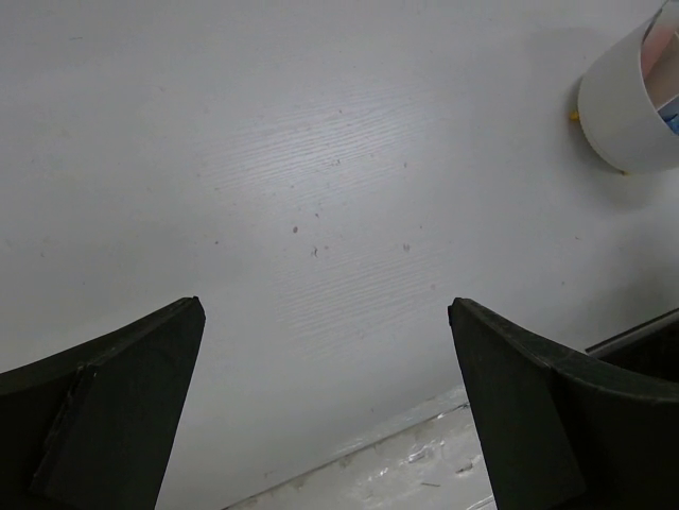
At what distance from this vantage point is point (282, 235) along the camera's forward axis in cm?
37.8

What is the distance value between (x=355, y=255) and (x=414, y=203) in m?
0.080

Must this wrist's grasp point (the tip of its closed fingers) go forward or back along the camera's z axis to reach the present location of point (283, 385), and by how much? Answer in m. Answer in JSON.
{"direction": "forward", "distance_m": 0.214}

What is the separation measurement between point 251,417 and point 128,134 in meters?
0.266

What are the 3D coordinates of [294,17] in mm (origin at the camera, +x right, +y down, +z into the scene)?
(-47, -239, 405)

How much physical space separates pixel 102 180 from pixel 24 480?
13.13 inches

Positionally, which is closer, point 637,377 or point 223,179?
point 637,377

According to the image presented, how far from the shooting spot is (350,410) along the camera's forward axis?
374mm

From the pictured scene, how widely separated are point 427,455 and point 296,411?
0.131 m

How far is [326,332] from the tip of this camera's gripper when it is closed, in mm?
232

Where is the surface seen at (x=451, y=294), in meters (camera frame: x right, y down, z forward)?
(0.107, 0.033, 0.408)

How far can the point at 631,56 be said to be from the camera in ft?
1.254

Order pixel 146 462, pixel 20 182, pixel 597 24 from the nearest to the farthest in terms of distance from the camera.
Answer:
pixel 146 462 < pixel 20 182 < pixel 597 24

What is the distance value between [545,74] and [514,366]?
0.477 metres

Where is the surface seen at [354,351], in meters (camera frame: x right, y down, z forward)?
(0.011, 0.082, 0.380)

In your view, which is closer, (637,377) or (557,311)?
(637,377)

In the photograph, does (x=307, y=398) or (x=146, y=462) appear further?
(x=307, y=398)

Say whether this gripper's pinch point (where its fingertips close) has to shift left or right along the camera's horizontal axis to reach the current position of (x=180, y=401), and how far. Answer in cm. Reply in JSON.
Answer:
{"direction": "left", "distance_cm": 4.6}

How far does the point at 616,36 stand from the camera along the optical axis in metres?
0.495

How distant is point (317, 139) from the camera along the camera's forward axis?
1.298ft

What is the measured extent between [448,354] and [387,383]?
6.6 centimetres

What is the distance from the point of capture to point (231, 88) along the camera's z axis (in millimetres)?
383

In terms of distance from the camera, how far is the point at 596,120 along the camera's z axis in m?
0.427

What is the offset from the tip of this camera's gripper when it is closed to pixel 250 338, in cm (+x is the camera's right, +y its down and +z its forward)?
(-7.4, 5.1, 21.2)

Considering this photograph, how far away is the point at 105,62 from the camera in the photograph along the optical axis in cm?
36.0

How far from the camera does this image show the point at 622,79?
0.390 m

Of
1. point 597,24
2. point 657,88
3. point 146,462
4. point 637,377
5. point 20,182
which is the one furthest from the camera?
point 597,24
